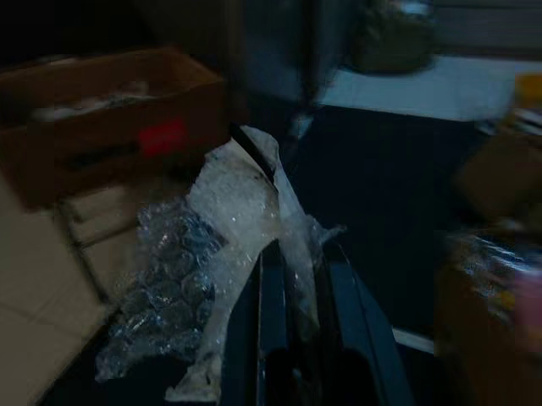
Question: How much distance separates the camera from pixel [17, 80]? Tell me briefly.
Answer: Close to 811 mm.

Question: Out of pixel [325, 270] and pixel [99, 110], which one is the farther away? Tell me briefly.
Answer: Pixel [99, 110] is the more distant one.

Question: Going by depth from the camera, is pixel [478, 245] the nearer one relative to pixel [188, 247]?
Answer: No

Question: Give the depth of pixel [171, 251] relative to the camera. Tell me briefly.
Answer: About 142 mm.

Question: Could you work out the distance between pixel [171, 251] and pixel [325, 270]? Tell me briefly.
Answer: I'd say 81 mm.

